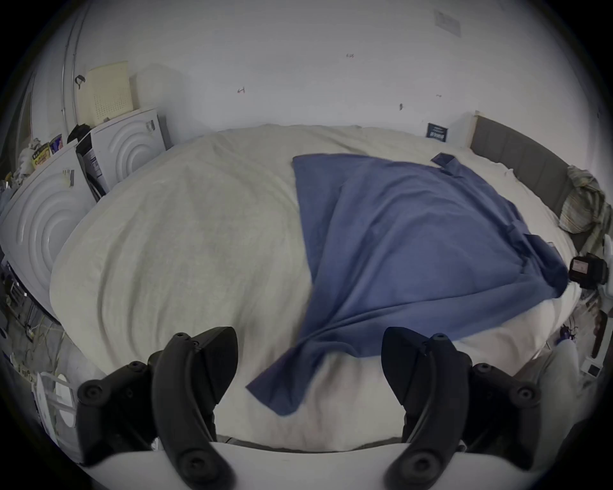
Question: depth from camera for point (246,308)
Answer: 16.3 cm

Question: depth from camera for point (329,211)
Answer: 25.5 cm

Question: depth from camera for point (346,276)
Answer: 18.4 cm

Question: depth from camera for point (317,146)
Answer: 49.0 cm

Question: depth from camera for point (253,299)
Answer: 16.9 cm

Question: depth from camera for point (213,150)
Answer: 53.2 cm

